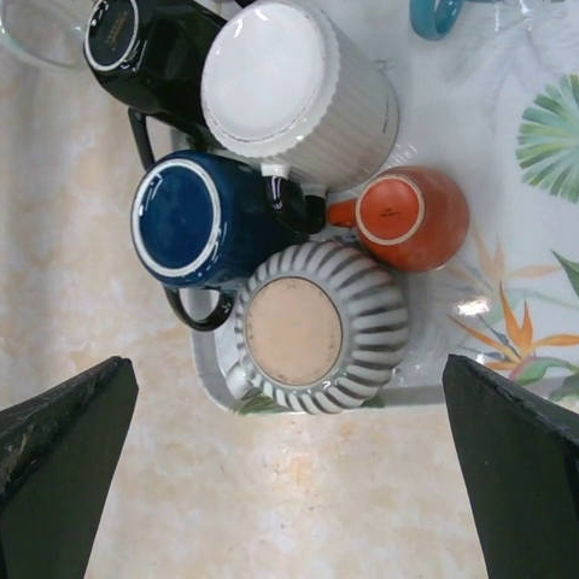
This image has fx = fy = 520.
Q1. After a quarter turn to the right, which edge would the orange-lined mug be closer to, the top or bottom?
(A) top
(B) bottom
A1. B

Q2. If someone looks at a mirrored copy of this photo, which side, left or right, should they search for the tray @ column 551, row 302?
(A) right
(B) left
A2. B

